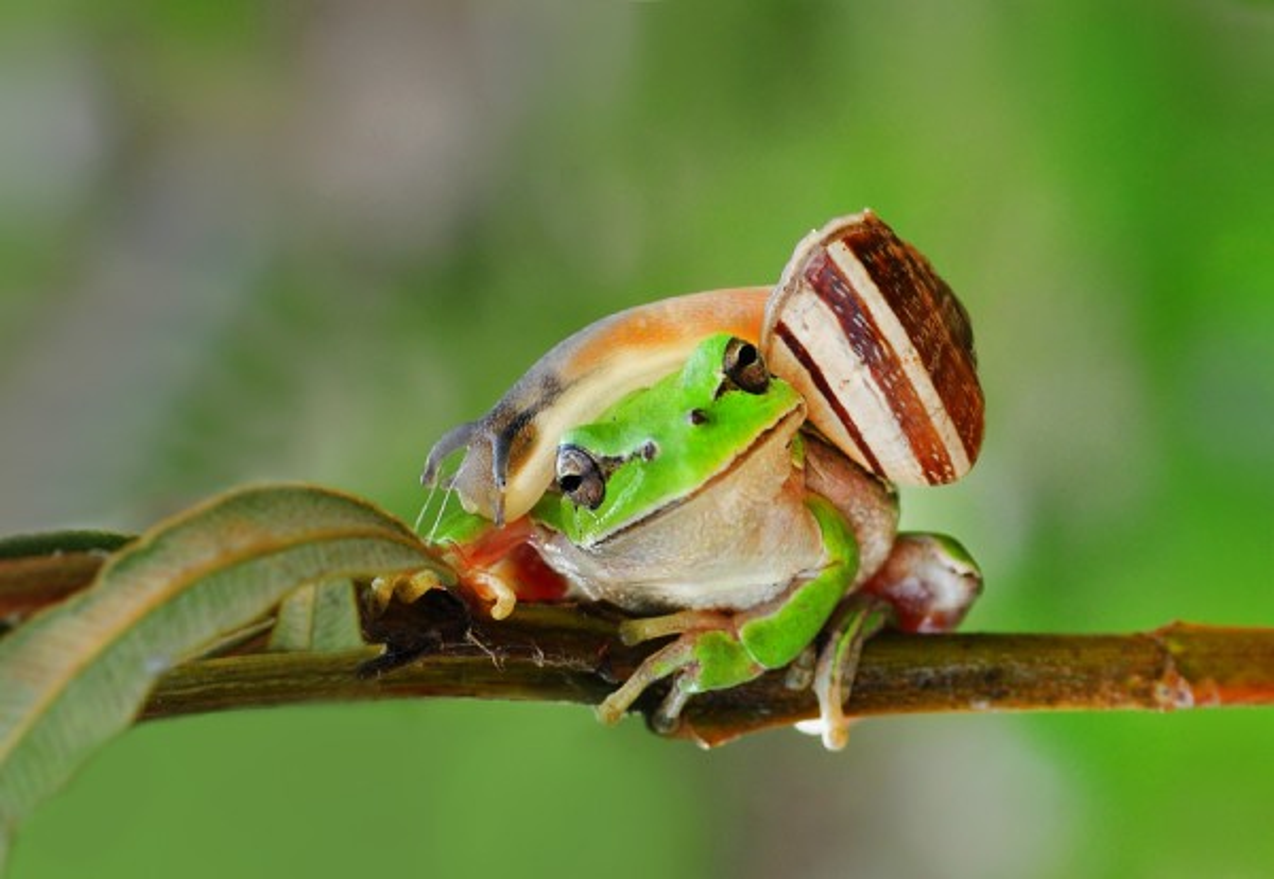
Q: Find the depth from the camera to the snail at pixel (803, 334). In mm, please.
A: 121
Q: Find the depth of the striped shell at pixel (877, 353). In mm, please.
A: 119
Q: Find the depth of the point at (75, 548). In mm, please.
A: 96
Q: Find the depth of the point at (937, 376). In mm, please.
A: 120
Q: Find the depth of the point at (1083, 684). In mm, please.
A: 124
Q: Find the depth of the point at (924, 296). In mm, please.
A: 120
